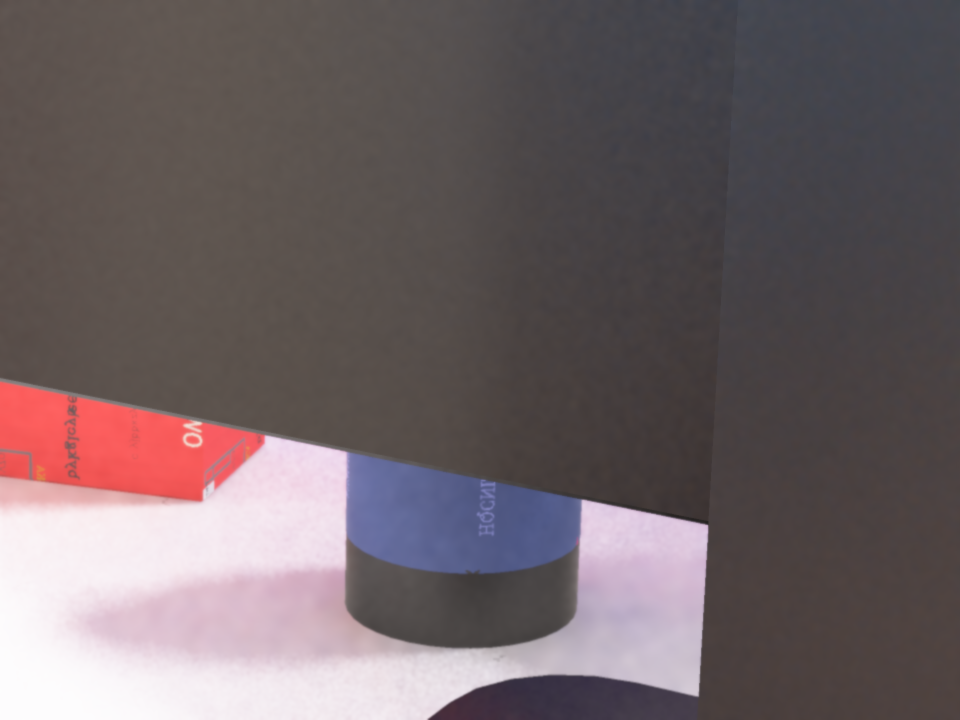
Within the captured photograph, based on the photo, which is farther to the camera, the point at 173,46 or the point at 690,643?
the point at 690,643

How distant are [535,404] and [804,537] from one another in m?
0.056

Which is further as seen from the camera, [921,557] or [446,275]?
[446,275]

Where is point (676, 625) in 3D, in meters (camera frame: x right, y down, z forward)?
(0.037, 0.051, 0.547)

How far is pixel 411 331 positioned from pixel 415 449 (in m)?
0.017

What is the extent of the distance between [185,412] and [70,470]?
0.661ft

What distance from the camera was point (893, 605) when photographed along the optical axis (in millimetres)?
339

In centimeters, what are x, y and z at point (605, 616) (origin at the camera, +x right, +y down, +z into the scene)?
(2.4, 4.9, 55.1)

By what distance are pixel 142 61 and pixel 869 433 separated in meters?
0.124

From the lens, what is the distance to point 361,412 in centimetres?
39.9

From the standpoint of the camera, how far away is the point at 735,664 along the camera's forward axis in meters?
0.351

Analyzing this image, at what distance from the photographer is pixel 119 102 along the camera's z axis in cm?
40.5

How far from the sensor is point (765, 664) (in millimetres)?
349

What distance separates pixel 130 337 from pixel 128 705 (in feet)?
0.367

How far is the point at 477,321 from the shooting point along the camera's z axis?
0.387 meters

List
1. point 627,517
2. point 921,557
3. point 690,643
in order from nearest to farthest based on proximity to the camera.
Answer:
1. point 921,557
2. point 690,643
3. point 627,517

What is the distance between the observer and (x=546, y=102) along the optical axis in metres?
0.374

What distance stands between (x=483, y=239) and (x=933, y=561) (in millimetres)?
81

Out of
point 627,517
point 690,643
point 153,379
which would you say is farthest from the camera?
point 627,517

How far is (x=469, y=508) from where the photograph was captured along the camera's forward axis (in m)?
0.525

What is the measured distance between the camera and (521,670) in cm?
52.5

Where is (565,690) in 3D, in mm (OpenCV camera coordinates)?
(14, 56, 488)
